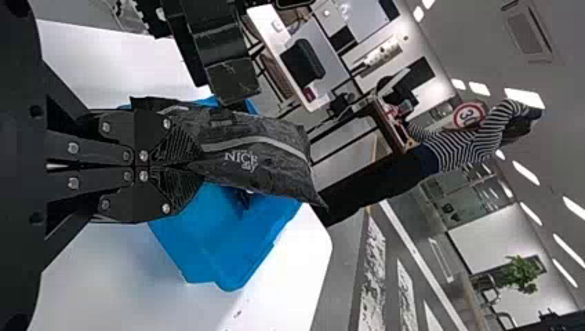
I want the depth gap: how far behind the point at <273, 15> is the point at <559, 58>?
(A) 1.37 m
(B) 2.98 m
(A) 1.37 m
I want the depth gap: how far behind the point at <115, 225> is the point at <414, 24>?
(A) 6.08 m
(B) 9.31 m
(A) 6.08 m
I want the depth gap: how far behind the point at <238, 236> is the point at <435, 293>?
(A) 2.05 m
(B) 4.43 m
(B) 4.43 m
